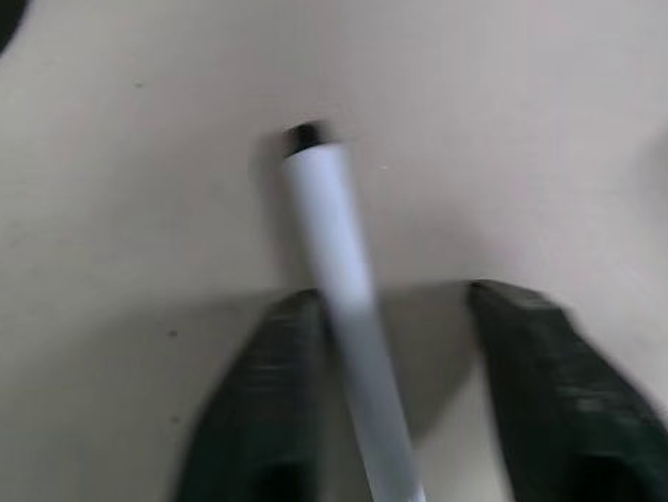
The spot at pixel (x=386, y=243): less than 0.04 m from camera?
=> No.
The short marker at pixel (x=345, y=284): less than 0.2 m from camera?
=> Yes.
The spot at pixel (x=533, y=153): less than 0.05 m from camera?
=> No.
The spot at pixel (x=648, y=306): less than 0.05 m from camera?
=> No.
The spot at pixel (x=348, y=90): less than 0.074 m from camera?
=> No.
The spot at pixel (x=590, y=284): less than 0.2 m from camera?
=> Yes.
